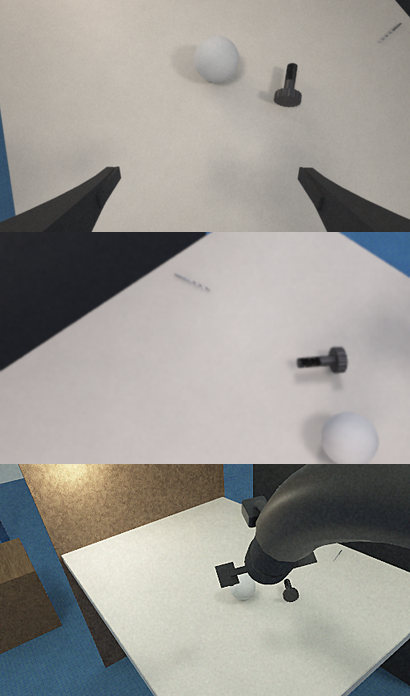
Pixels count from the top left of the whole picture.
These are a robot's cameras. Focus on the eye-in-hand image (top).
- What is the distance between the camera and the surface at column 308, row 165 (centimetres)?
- Close to 30.7 cm.
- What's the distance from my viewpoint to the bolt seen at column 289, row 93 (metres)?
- About 0.301 m from the camera.
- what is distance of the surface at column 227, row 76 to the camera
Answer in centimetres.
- Roughly 30.5 cm.
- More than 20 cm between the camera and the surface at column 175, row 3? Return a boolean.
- true
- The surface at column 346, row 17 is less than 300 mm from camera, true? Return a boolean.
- false
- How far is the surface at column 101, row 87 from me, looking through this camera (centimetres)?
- Approximately 32.7 cm.
